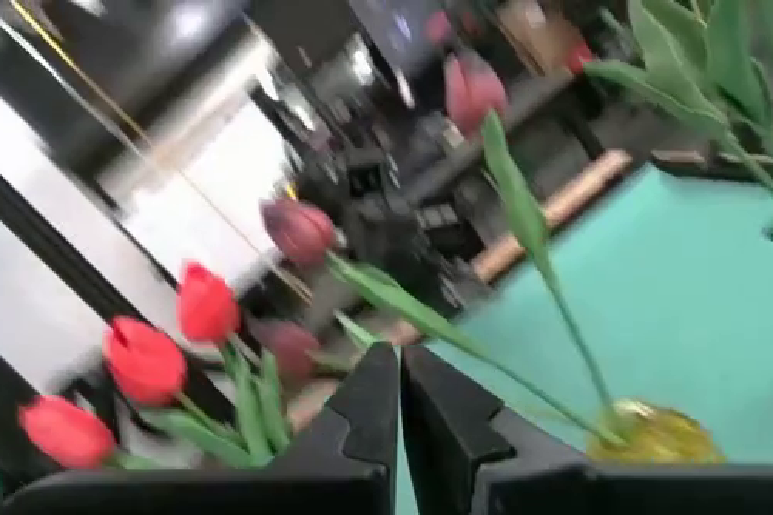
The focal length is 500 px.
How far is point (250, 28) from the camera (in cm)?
335.2
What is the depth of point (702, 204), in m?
0.574
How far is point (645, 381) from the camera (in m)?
0.430
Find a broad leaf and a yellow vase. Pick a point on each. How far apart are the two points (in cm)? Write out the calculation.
Broad leaf: at (611, 70), depth ≈ 30.1 cm
Yellow vase: at (665, 438), depth ≈ 27.7 cm
Difference in the image plane ≈ 21.6 cm
Depth difference = 30.1 - 27.7 = 2.4 cm
Distance = √(difference in the image plane² + depth difference²) = √(21.6² + 2.4²) = 21.7 cm
